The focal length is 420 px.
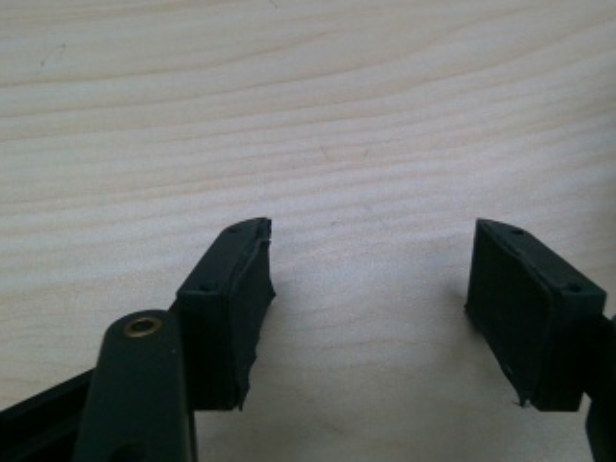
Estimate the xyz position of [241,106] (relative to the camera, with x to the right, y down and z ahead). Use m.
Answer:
(-0.022, -0.042, 0.143)

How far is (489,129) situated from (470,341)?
0.233 ft

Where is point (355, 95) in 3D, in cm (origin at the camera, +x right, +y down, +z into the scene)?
(1.6, -4.7, 14.3)

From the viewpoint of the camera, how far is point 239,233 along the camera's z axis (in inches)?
3.52

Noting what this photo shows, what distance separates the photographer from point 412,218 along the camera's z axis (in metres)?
0.119

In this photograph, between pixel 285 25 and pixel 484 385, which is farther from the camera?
pixel 285 25

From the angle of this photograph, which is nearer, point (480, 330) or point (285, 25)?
point (480, 330)

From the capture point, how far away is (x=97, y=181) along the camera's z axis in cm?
13.2

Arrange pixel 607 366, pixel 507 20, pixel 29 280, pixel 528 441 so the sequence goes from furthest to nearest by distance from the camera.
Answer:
pixel 507 20 > pixel 29 280 > pixel 528 441 > pixel 607 366

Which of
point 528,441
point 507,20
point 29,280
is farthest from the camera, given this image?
point 507,20

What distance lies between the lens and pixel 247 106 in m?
0.143

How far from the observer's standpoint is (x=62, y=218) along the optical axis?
0.413ft

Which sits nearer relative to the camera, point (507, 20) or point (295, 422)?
point (295, 422)

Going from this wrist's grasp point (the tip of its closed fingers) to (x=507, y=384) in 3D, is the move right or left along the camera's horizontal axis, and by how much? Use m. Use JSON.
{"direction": "right", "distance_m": 0.030}

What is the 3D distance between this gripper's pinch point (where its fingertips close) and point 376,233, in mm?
9

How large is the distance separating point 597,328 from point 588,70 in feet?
0.399

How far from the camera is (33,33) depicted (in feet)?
0.547

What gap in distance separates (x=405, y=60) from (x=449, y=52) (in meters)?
0.017

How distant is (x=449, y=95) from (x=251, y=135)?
0.069 meters

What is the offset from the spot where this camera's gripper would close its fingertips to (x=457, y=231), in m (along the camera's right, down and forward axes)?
(0.025, -0.007, 0.004)

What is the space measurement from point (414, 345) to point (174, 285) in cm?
6.5

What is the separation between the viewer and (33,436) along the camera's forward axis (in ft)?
0.206

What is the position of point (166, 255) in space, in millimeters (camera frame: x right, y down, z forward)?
(-39, 7, 118)

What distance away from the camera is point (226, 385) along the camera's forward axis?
7.3 centimetres

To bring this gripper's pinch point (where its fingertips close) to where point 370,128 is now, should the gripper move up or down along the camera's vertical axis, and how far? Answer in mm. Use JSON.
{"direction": "up", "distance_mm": 41}

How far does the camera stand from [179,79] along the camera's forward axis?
15.1 centimetres

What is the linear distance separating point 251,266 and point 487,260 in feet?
0.157
